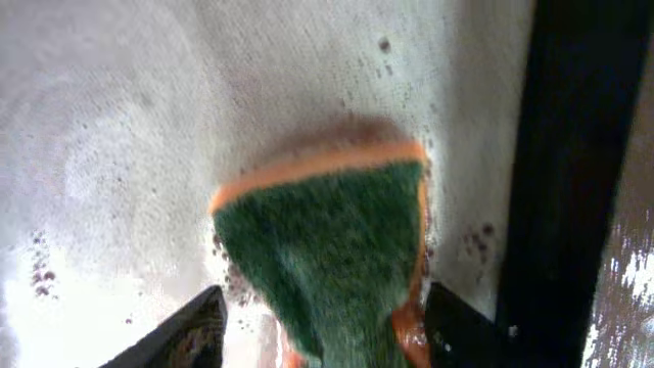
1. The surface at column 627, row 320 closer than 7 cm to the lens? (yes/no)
no
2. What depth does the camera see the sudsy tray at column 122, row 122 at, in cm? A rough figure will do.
9 cm
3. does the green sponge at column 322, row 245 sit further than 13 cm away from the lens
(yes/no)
no
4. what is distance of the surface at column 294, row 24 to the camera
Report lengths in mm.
85 mm
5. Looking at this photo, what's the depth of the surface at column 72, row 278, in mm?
103 mm
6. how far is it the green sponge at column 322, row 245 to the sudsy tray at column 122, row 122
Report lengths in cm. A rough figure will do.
7 cm
